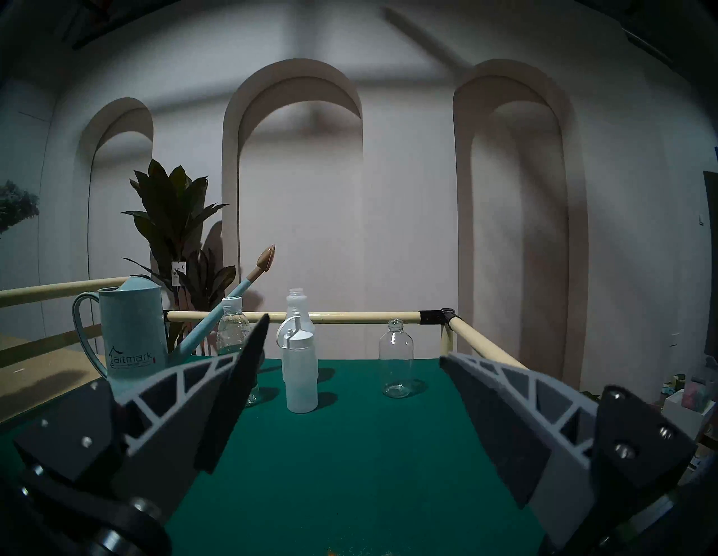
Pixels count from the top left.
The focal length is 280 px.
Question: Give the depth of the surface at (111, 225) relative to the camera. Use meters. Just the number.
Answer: 1.706

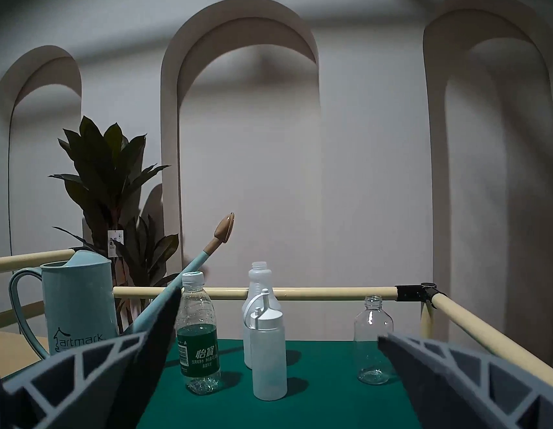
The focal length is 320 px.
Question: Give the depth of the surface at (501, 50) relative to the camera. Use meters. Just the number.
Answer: 1.562

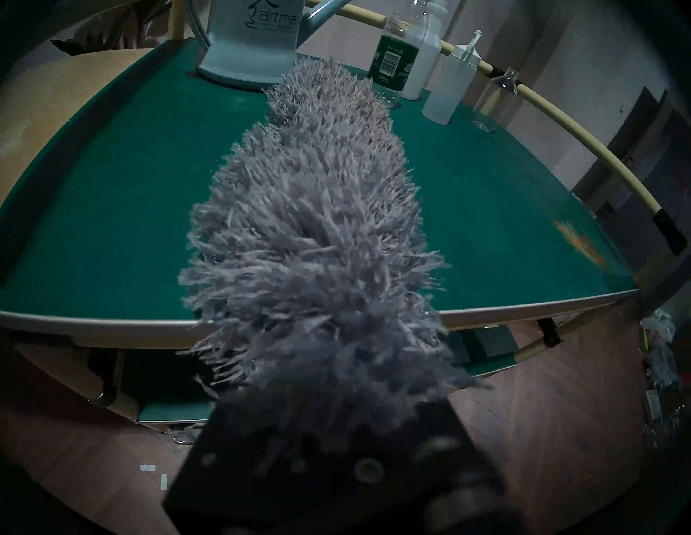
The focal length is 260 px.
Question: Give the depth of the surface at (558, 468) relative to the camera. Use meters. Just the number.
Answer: 0.859

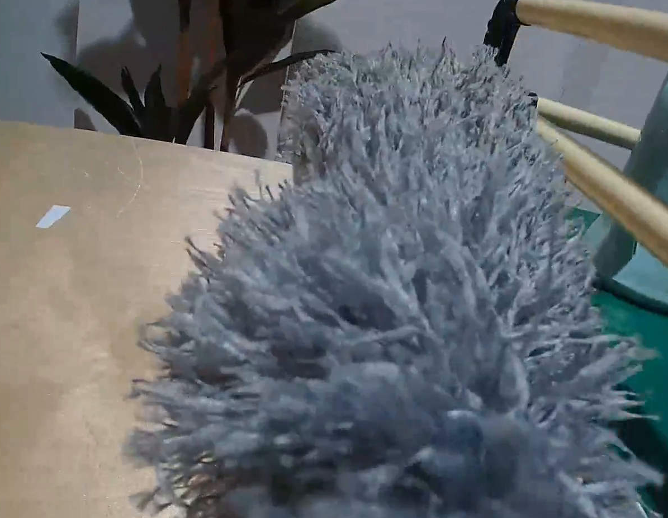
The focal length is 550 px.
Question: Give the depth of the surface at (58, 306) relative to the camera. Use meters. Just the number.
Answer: 0.346

